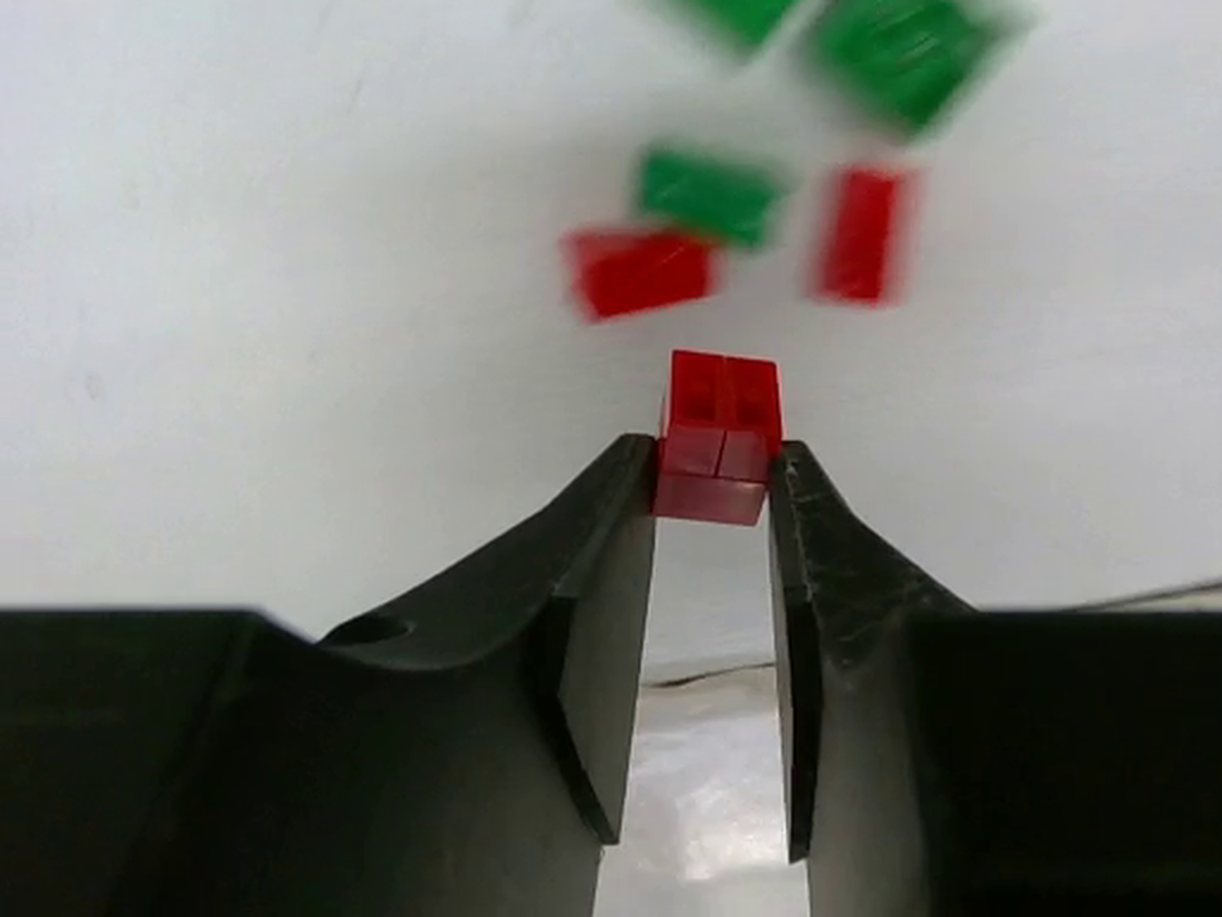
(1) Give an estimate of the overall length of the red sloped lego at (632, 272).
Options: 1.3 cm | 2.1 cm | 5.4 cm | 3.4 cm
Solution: 3.4 cm
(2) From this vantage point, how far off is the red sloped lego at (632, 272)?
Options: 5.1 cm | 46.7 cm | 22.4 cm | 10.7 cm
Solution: 22.4 cm
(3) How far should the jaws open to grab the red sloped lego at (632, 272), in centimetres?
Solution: 1.9 cm.
